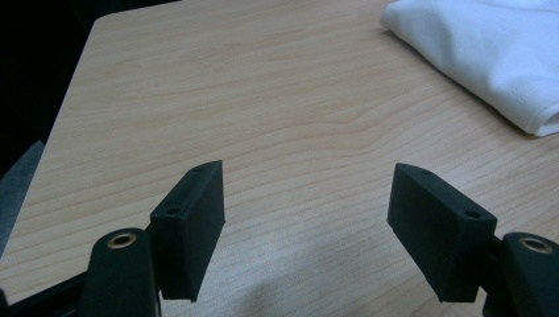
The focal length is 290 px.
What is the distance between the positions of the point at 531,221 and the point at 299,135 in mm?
124

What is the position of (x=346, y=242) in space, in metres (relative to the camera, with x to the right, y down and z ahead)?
(0.030, 0.038, 0.130)

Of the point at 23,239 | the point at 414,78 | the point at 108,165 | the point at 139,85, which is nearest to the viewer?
the point at 23,239

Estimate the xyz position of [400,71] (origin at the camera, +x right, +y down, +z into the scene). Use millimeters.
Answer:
(96, -69, 227)

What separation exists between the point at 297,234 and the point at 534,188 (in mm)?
120

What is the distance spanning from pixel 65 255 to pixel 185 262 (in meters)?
0.110

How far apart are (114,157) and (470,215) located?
19.5 cm

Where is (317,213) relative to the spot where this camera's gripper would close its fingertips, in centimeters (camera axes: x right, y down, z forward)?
(0.9, 2.0, 2.9)

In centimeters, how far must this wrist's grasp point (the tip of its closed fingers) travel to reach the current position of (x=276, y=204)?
4.1

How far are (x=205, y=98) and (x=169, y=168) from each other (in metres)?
0.075

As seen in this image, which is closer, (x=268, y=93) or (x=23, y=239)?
(x=23, y=239)

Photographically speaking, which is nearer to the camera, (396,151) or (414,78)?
(396,151)

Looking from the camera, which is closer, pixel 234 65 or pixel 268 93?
pixel 268 93

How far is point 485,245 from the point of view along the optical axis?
0.218 ft

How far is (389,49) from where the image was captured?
0.256 m

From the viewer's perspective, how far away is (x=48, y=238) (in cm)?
14.7

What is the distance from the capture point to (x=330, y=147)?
17.5cm

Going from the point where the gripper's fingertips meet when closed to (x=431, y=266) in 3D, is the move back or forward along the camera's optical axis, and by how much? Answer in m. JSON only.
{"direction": "back", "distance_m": 0.037}

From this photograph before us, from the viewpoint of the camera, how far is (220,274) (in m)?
0.125

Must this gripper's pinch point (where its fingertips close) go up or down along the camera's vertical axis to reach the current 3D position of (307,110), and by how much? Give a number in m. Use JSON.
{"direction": "up", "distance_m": 0.042}

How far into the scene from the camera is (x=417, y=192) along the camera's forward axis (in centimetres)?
8.3

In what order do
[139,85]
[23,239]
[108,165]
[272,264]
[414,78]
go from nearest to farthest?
[272,264] → [23,239] → [108,165] → [414,78] → [139,85]

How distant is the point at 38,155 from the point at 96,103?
1.198m

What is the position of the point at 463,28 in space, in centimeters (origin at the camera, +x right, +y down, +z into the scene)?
(13.3, -9.4, 20.5)

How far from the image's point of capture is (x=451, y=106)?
0.628ft

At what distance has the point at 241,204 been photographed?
0.496 feet

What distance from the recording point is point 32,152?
1.138 metres
